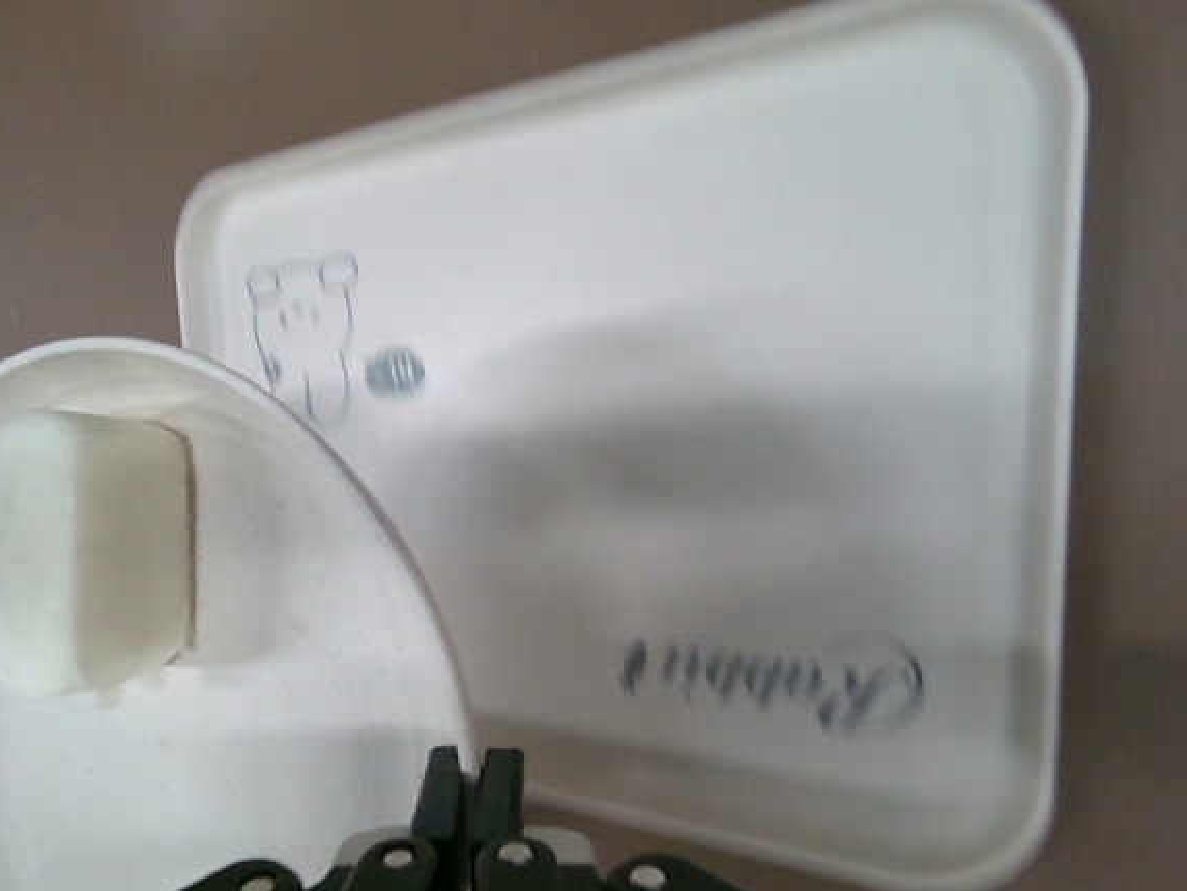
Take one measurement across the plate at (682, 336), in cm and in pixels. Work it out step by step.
True size ≈ 23.6 cm
Opposite edges: (602, 814), (637, 55)
Apparent size = √((637 - 602)² + (814 - 55)²) = 760 px
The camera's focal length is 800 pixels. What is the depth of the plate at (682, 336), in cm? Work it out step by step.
Distance = focal length × true size / apparent size = 800 × 23.6 / 760 = 24.8 cm
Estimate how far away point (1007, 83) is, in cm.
18.1
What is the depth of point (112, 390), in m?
0.181
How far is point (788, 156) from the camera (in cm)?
20.8
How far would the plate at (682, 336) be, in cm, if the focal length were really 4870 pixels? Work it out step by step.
Distance = focal length × true size / apparent size = 4870 × 23.6 / 760 = 151.2 cm
